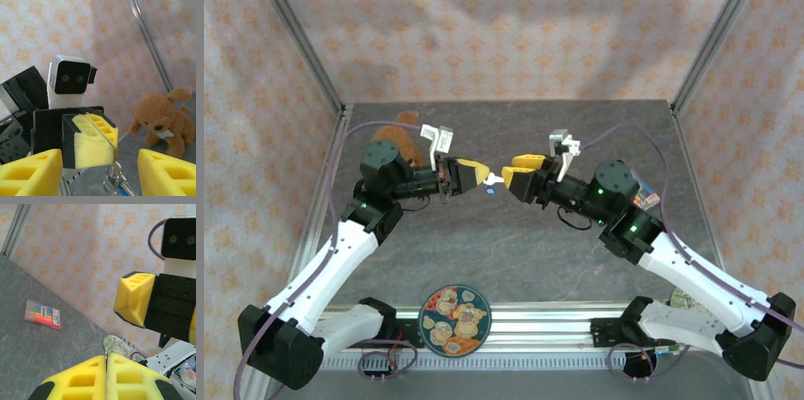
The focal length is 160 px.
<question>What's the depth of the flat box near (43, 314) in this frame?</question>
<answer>about 0.596 m</answer>
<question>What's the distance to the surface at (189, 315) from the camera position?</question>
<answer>about 0.165 m</answer>
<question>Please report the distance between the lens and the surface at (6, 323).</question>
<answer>about 0.505 m</answer>
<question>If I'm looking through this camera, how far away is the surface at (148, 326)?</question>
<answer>about 0.186 m</answer>
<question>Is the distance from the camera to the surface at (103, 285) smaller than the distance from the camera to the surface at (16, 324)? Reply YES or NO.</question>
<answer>NO</answer>
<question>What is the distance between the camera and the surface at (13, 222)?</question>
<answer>about 0.745 m</answer>
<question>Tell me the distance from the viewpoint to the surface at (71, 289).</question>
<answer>about 0.822 m</answer>
